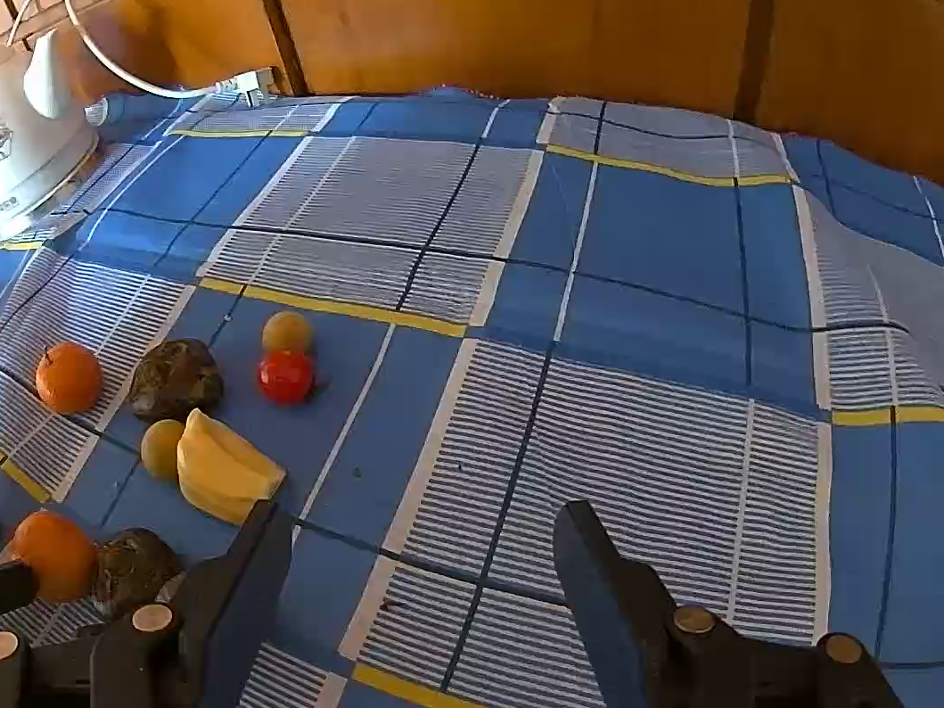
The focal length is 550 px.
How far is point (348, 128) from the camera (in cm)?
38.6
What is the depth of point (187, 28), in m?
0.425
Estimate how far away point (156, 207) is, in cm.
36.6
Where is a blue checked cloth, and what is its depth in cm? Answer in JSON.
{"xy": [821, 386], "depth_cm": 20.9}
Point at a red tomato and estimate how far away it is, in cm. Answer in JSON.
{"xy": [286, 374], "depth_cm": 24.2}
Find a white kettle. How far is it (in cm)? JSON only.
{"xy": [9, 133], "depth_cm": 34.7}
